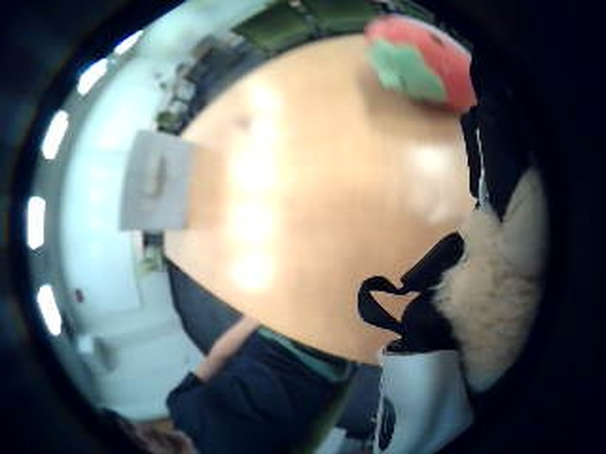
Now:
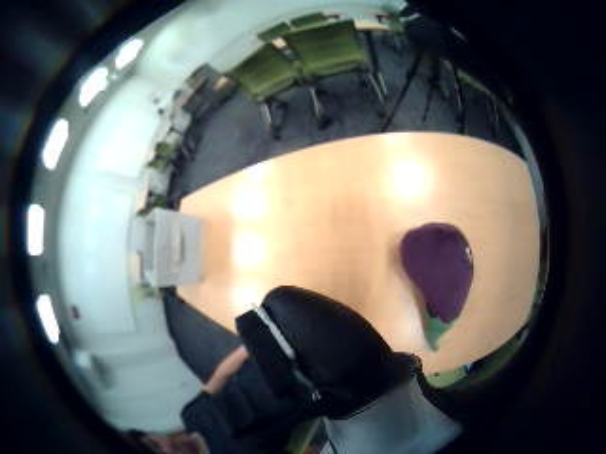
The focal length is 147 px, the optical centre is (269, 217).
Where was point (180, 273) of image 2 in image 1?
[154, 211]
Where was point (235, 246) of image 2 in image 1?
[235, 156]
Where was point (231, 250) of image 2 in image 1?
[229, 164]
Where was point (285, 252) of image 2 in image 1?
[330, 133]
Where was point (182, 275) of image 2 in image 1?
[157, 214]
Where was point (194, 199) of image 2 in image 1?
[187, 130]
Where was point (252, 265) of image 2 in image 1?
[264, 175]
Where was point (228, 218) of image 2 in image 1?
[227, 124]
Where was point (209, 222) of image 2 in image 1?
[202, 143]
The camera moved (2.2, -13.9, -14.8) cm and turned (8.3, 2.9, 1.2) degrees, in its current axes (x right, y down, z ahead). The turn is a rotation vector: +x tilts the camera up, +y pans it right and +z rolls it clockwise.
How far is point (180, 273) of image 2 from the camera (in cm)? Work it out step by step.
Same point in image 1: (154, 211)
Lens distortion: too large to triangulate
Depth by eye ≈ 39.9 cm
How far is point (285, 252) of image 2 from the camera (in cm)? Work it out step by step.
Same point in image 1: (330, 133)
Lens distortion: too large to triangulate
Depth by eye ≈ 29.2 cm
